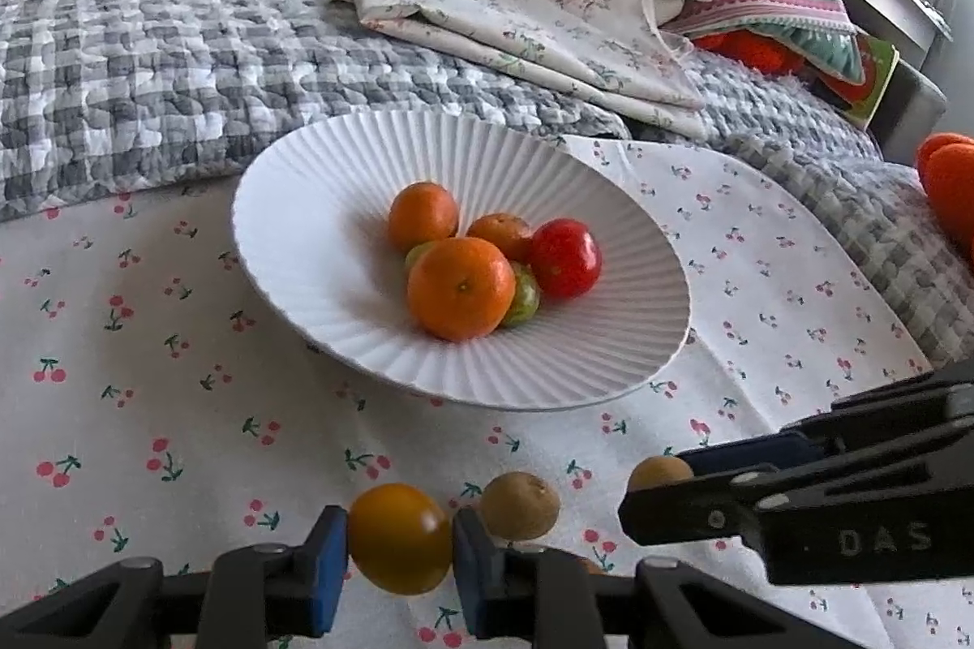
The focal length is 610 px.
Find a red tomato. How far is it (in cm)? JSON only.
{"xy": [564, 256], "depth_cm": 26.0}
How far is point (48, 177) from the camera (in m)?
0.266
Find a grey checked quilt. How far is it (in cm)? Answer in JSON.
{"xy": [28, 76], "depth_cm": 26.4}
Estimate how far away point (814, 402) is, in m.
0.288
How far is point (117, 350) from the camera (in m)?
0.232
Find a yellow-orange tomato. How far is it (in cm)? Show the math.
Pixel: (400, 538)
Edge pixels: (400, 483), (400, 595)
Apparent size = 595 - 483 = 112 px
Real size ≈ 2.8 cm
Distance = focal length × real size / apparent size = 610 × 2.8 / 112 = 15.2 cm
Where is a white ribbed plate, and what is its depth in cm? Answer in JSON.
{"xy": [327, 191], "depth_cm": 28.6}
